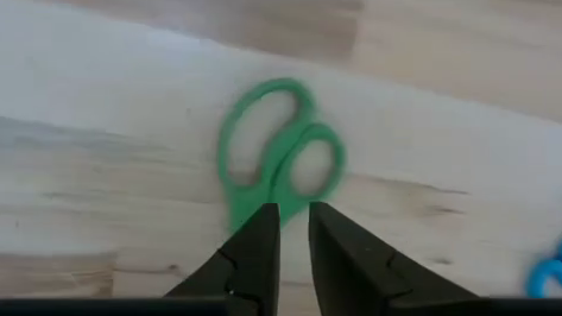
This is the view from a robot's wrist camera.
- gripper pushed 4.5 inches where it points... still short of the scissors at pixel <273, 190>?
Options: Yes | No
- No
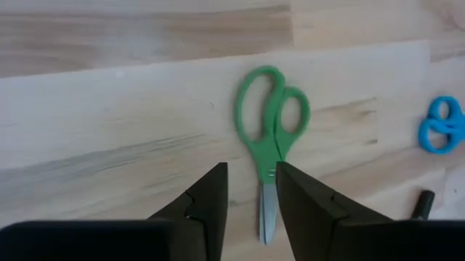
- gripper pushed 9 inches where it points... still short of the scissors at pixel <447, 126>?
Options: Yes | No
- No
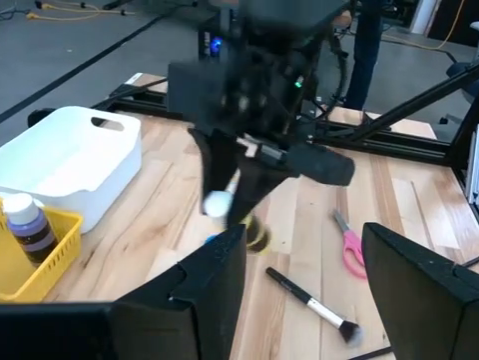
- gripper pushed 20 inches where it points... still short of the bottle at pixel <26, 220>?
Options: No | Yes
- No
